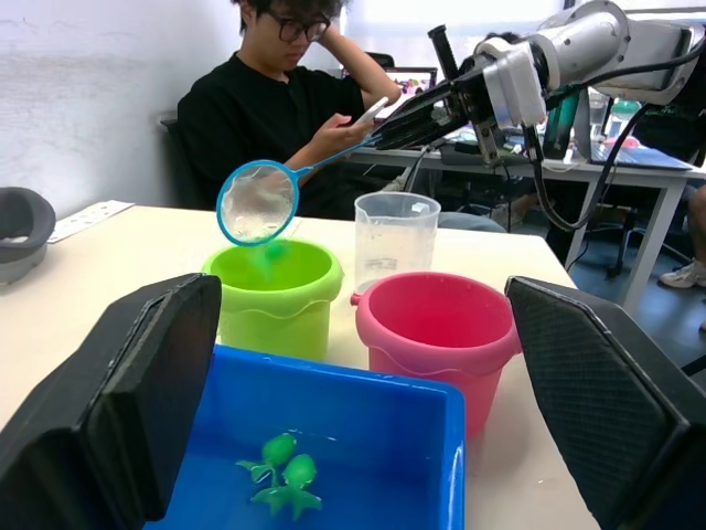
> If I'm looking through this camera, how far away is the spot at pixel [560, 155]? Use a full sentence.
Relative to the camera, the spot at pixel [560, 155] sits at a depth of 114.6 centimetres.
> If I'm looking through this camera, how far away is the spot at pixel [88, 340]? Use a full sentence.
Relative to the camera, the spot at pixel [88, 340] sits at a depth of 6.3 centimetres.
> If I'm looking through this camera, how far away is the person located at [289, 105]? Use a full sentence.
Relative to the camera, the person located at [289, 105] sits at a depth of 99.2 centimetres.
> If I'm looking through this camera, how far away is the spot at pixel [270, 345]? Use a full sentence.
Relative to the camera, the spot at pixel [270, 345] sits at a depth of 32.4 centimetres.
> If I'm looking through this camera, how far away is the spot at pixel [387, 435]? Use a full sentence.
Relative to the camera, the spot at pixel [387, 435] sits at a depth of 24.9 centimetres.
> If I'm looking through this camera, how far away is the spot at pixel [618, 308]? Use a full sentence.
Relative to the camera, the spot at pixel [618, 308] sits at a depth of 7.4 centimetres.
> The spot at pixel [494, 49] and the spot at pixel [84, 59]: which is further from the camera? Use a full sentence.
Of the spot at pixel [494, 49] and the spot at pixel [84, 59], the more distant from the viewpoint is the spot at pixel [84, 59].
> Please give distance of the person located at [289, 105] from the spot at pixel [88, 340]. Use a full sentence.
The direct distance between the person located at [289, 105] and the spot at pixel [88, 340] works out to 100.5 centimetres.
